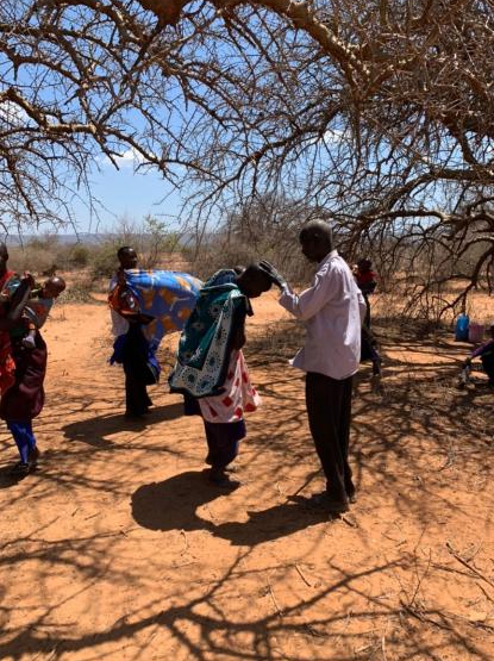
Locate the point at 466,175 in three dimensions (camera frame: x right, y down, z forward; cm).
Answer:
(167, -118, 440)

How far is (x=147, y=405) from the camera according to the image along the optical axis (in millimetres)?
5170

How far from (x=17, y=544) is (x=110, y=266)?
18.0 m

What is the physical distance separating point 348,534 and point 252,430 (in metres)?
1.81

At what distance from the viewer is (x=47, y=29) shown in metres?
2.98

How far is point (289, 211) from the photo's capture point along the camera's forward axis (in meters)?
6.67

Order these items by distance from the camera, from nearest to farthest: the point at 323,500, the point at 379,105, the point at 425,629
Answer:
the point at 425,629 < the point at 323,500 < the point at 379,105

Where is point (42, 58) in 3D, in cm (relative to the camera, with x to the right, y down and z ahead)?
(-145, -192, 412)

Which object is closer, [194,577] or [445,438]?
[194,577]

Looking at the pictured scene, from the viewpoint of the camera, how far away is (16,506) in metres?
3.52

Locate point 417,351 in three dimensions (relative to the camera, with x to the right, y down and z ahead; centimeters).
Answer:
(240, 30, 813)

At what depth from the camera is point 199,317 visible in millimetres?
3608

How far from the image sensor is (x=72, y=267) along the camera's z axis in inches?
977

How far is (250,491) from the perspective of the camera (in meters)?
3.68

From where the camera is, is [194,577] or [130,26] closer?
[194,577]

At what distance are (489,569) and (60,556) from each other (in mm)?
2126

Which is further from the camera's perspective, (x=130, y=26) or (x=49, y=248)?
(x=49, y=248)

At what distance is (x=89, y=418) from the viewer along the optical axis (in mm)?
5274

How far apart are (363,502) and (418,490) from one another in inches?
15.4

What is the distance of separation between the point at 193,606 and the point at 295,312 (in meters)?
1.47

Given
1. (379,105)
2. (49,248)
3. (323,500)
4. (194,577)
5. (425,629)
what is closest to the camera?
(425,629)

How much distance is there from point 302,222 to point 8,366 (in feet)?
13.5

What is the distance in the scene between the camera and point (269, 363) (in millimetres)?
7546
